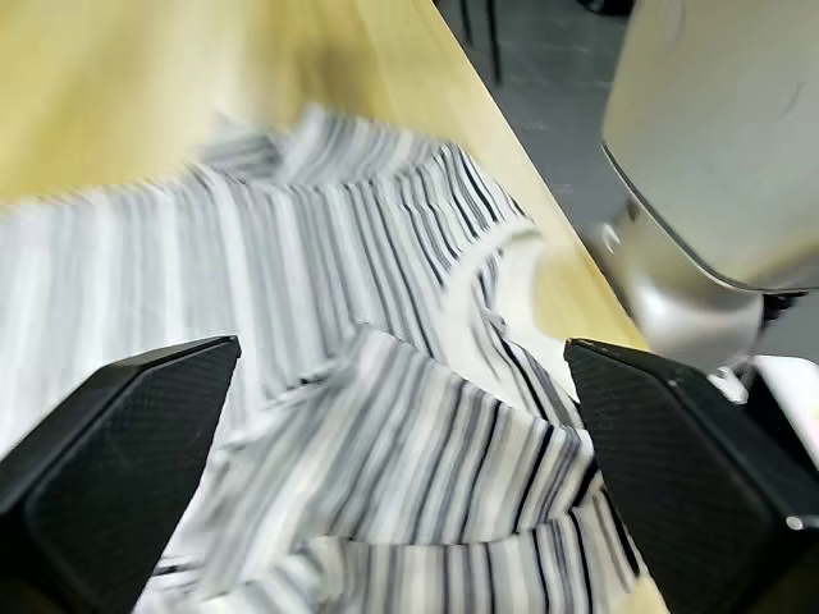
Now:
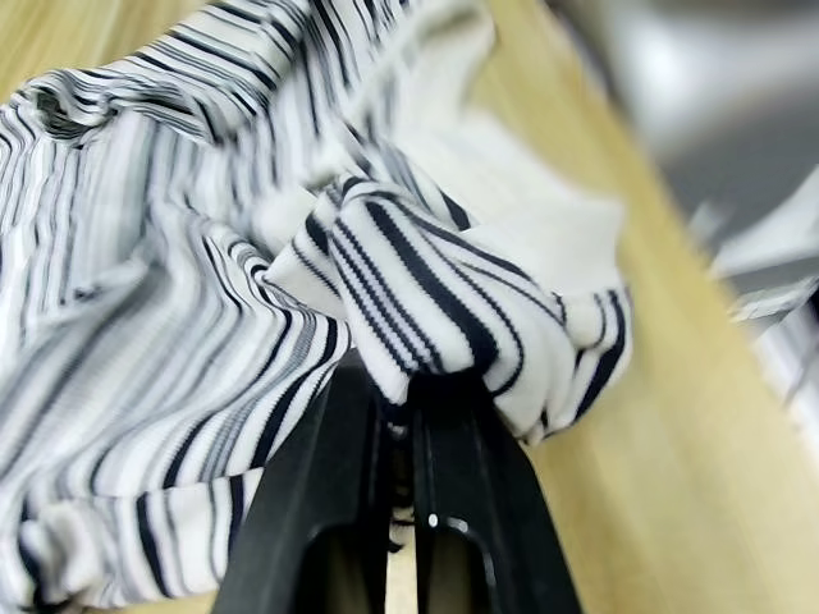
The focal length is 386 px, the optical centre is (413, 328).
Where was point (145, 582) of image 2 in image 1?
out of view
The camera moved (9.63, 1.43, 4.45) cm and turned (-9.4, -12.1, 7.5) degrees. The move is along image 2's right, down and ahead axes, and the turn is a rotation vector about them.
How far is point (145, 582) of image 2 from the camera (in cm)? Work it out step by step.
Same point in image 1: out of view, so can't triangulate
Depth ≈ 10.2 cm
